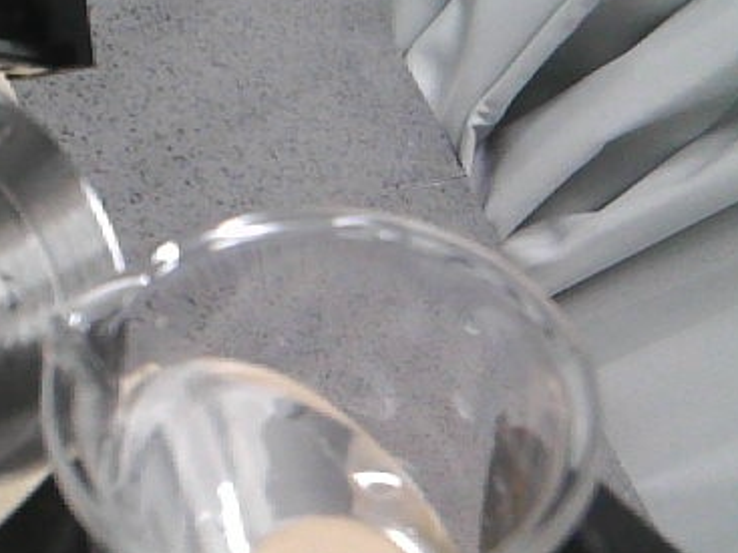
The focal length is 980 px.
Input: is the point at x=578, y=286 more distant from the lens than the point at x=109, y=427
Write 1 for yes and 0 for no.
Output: 1
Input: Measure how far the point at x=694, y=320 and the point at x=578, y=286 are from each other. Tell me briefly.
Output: Straight line: 6.6 cm.
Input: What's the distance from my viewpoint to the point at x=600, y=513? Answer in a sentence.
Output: The depth is 9.6 cm.
